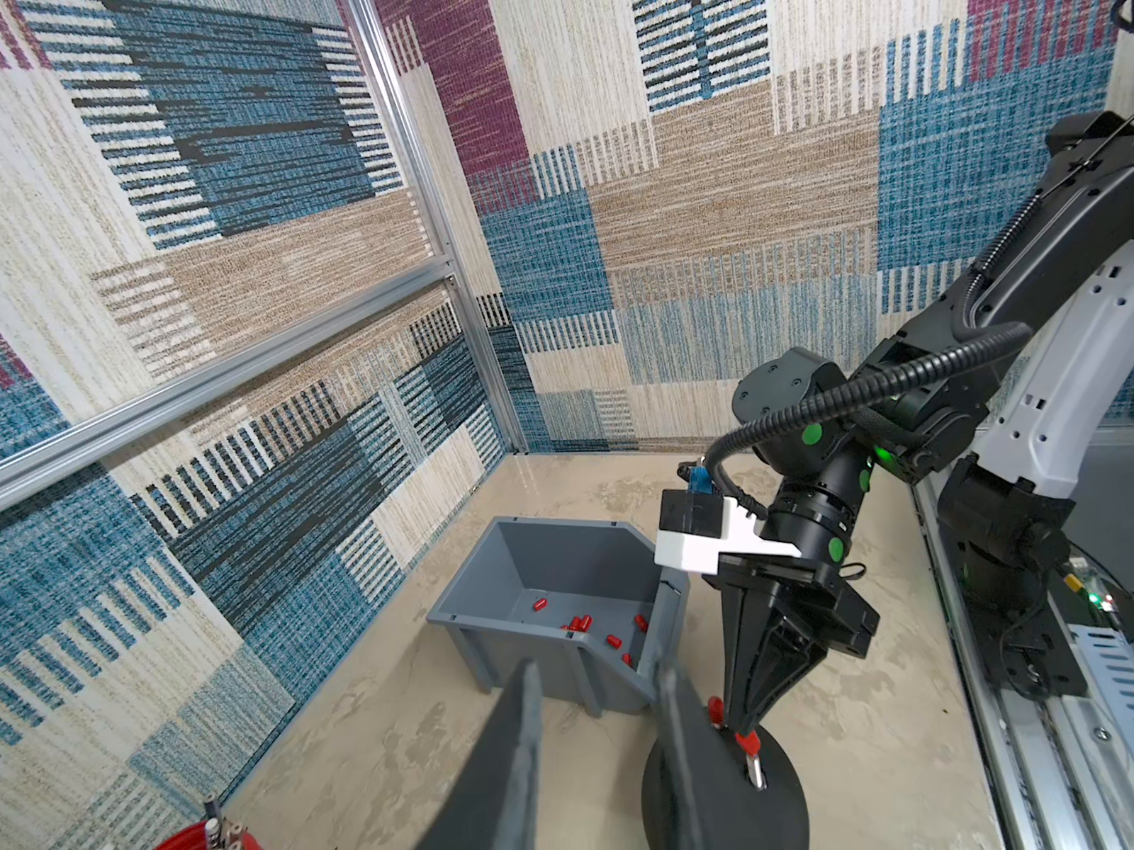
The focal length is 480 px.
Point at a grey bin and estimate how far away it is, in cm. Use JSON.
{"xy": [583, 564], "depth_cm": 61.0}
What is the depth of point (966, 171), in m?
0.565
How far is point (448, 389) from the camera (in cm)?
89.6
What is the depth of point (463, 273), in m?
0.900
